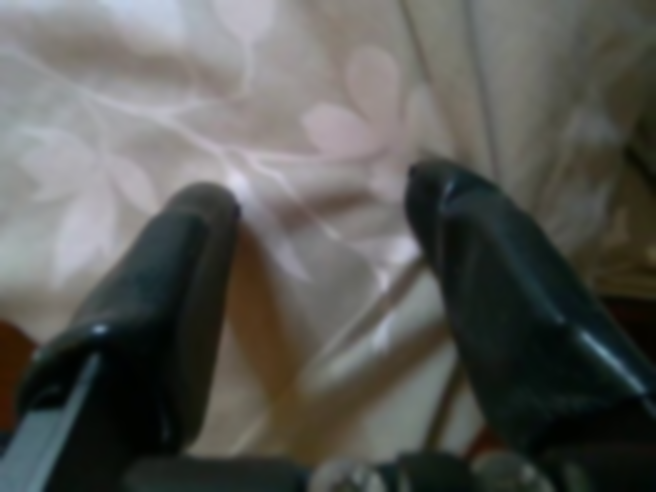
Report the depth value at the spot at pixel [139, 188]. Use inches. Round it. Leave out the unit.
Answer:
4
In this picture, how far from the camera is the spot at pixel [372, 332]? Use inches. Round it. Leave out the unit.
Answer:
4
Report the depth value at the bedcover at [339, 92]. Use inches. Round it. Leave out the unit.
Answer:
4
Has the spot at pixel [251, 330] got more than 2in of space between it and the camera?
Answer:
yes
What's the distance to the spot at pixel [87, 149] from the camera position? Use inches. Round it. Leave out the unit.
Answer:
4
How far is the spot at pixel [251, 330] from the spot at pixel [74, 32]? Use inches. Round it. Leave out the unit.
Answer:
4
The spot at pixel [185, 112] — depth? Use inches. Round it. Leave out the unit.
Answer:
4
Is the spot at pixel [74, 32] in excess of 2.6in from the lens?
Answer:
yes
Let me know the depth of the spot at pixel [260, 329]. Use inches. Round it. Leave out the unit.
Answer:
4
